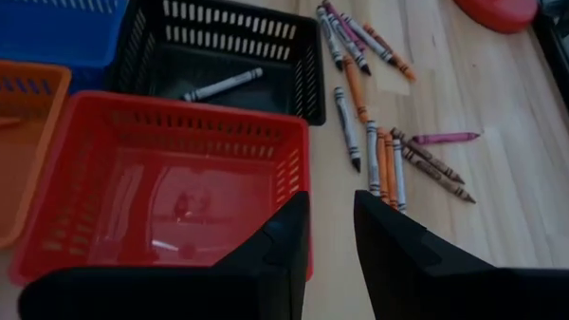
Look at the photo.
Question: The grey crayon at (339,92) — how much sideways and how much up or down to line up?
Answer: Approximately 0.027 meters to the right and 0.000 meters up.

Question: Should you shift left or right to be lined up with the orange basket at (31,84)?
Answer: The orange basket at (31,84)? left.

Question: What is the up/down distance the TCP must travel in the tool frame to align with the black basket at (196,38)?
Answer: I'd say 0.053 meters up.

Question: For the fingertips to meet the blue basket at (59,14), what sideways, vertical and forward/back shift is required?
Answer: It needs 0.224 meters to the left, 0.073 meters up and 0.197 meters forward.

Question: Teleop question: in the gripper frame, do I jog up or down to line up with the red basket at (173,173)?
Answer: In gripper coordinates, the vertical direction toward the red basket at (173,173) is down.

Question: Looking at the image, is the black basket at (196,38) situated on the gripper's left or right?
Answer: Left.

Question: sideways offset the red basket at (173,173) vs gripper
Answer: Probably 0.110 meters to the left.

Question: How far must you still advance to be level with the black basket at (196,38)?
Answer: The black basket at (196,38) is 0.205 meters ahead.

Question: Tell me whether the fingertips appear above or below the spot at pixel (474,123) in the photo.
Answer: In the photo, the fingertips are below the spot at pixel (474,123).

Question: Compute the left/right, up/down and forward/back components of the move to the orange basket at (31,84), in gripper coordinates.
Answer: Using the gripper's own axes, the move from the fingertips to the orange basket at (31,84) is 0.185 meters to the left, 0.026 meters up and 0.103 meters forward.

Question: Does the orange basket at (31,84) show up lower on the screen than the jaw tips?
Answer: No.

